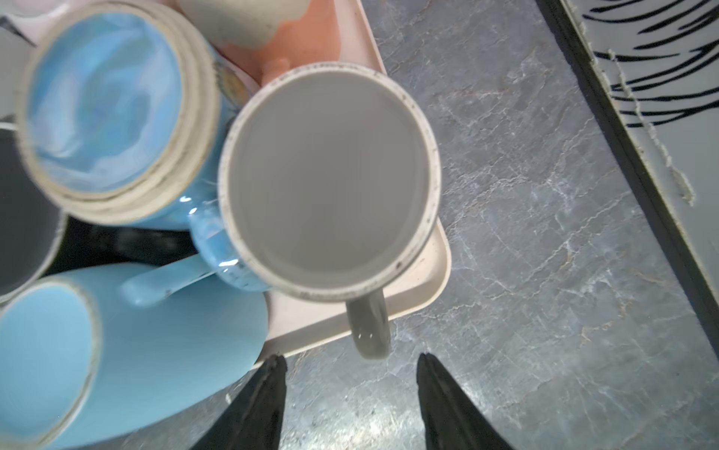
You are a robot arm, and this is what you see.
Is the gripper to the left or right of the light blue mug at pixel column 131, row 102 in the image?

right

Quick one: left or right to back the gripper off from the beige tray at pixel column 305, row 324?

right

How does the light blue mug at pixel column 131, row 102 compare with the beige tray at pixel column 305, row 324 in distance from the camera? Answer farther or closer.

closer

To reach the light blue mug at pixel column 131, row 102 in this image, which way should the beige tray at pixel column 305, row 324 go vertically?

up

